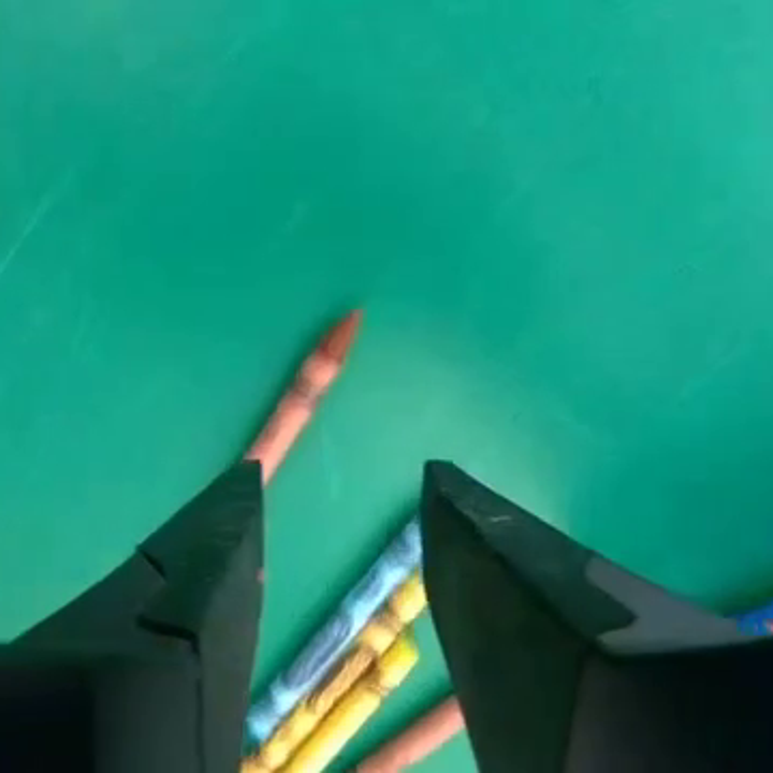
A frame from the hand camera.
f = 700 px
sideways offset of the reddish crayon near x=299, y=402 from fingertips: 0.3 inches left.
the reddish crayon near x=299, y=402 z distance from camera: 6.5 inches.
